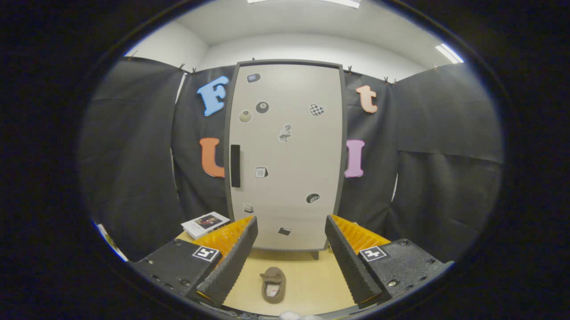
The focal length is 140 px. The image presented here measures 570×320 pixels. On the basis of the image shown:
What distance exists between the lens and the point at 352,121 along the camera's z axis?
37.66 inches

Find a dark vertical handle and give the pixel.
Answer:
(235, 166)

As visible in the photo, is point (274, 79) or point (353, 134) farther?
point (353, 134)

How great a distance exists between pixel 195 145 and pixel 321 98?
92.6 centimetres

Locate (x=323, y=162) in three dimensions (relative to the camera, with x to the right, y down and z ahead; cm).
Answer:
(11.7, 0.2, 47.8)

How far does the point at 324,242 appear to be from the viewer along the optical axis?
0.51m

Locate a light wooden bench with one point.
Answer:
(307, 284)

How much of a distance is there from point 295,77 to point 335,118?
0.754 ft

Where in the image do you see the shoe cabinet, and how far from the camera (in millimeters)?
[287, 155], 476 millimeters

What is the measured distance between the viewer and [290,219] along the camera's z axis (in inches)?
19.77

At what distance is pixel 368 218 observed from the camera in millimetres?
1020

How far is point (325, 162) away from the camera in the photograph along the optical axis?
0.48 metres

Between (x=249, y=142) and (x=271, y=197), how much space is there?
230 millimetres

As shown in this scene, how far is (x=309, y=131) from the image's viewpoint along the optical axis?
466mm

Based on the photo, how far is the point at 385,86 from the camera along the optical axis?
87.2cm

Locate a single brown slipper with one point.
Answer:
(273,284)

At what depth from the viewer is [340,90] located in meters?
0.44

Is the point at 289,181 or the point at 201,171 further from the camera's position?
the point at 201,171

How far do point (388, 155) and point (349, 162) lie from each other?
1.177 ft

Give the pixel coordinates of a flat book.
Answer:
(205,223)

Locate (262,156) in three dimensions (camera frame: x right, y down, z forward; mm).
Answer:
(-91, -20, 475)
